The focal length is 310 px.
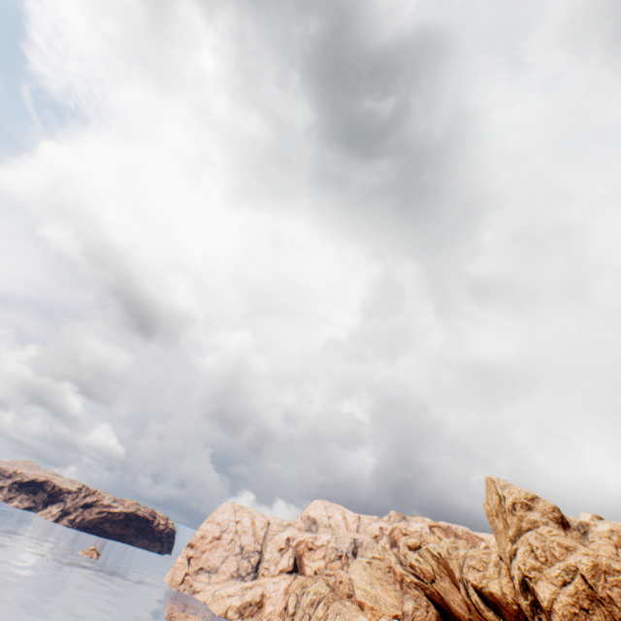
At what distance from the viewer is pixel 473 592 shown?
6456 centimetres

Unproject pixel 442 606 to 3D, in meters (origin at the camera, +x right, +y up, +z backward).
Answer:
(32.55, -72.85, -76.31)

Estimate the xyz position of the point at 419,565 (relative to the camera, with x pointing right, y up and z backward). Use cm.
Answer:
(2804, -6542, -7975)

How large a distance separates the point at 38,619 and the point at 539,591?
265ft

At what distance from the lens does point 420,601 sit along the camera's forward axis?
254 ft

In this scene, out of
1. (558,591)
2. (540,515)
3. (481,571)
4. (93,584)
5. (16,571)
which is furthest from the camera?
(93,584)

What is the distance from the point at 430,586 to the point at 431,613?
17.0 ft

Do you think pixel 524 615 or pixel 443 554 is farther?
pixel 443 554

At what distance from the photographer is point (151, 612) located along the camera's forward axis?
239ft

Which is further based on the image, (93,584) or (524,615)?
(93,584)

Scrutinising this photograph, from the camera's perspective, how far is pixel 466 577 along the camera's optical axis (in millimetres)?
67688

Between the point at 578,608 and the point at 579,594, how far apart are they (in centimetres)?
168

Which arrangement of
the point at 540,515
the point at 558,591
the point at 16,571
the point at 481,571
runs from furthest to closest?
the point at 16,571 → the point at 481,571 → the point at 540,515 → the point at 558,591

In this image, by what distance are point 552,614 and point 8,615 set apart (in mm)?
83472

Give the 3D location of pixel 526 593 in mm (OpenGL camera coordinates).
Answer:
(33614, -44038, -48344)

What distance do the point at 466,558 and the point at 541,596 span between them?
31385mm

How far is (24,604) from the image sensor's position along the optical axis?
5612 centimetres

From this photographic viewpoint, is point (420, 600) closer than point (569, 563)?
No

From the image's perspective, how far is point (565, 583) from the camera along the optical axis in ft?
147

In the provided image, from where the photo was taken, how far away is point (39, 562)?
7925cm

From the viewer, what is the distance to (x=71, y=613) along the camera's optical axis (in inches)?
2311

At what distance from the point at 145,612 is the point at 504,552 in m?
79.7

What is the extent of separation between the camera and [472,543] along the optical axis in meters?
76.5
